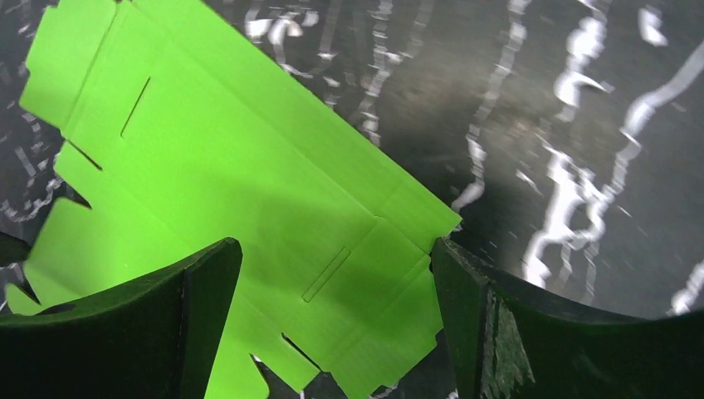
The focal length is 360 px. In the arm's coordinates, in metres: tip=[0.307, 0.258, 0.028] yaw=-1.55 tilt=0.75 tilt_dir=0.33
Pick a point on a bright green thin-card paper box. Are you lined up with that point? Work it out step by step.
Bright green thin-card paper box: pixel (208, 155)
Where the gripper would land, going straight down: (344, 236)
Offset right in the image ≈ -0.066 m
Offset up in the image ≈ 0.036 m
Image right, in the arm's axes = (cos(yaw), sin(yaw)) = (cos(-1.55), sin(-1.55)) = (0.021, -1.000)
Image up, in the arm's axes = (-sin(yaw), cos(yaw)) = (1.000, 0.021)
Move = offset right × image right + offset up × image up = -0.066 × (0.021, -1.000) + 0.036 × (1.000, 0.021) = (0.035, 0.067) m
New position = tip + move = (0.307, 0.258) + (0.035, 0.067) = (0.342, 0.325) m
Distance to move = √(0.035² + 0.067²) = 0.076 m
Lined up (within 0.02 m)? 0.076 ≥ 0.02, so no
